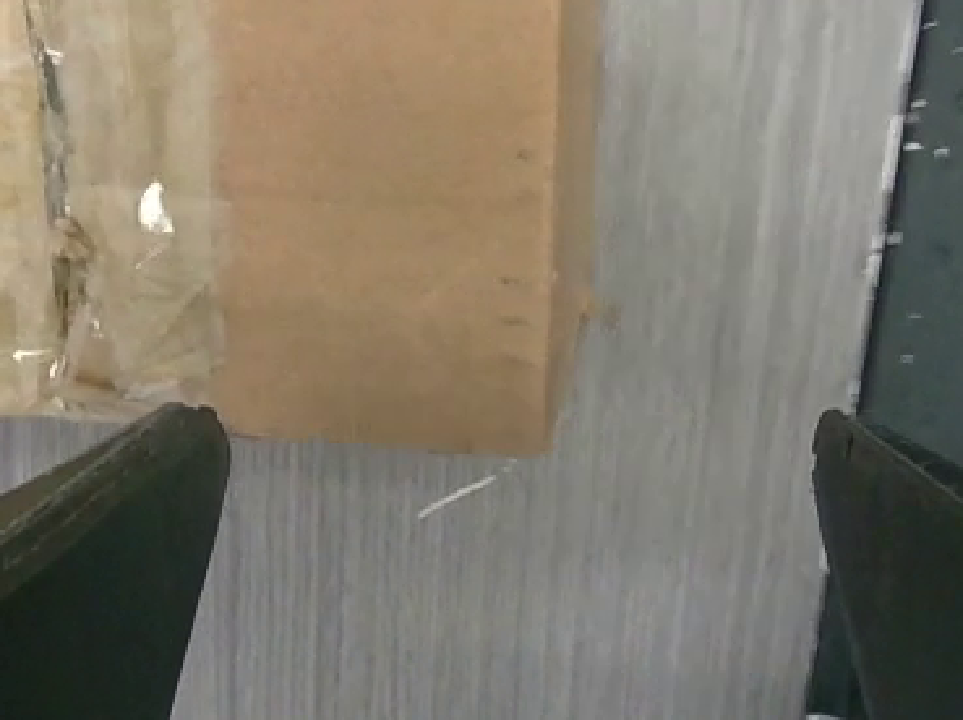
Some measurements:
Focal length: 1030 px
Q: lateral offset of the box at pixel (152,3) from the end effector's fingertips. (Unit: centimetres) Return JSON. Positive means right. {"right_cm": -5.4}
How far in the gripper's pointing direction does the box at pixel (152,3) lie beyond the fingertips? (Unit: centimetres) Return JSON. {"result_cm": 5.1}
